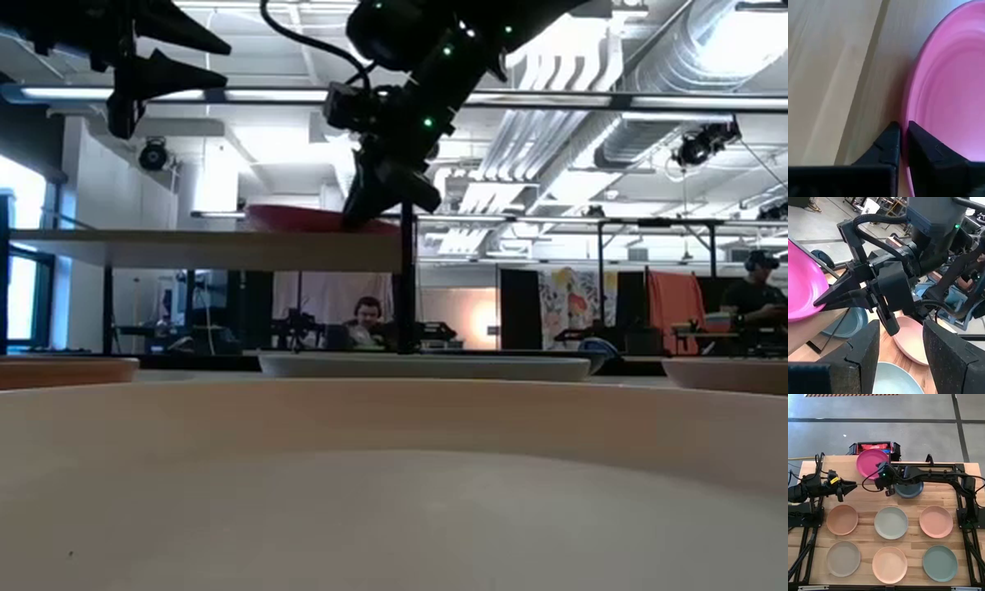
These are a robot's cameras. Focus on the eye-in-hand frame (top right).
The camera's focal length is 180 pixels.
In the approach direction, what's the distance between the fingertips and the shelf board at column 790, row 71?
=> About 0.115 m.
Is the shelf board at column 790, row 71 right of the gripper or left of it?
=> Left.
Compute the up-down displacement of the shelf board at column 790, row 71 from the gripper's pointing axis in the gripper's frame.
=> Up: 0.012 m.
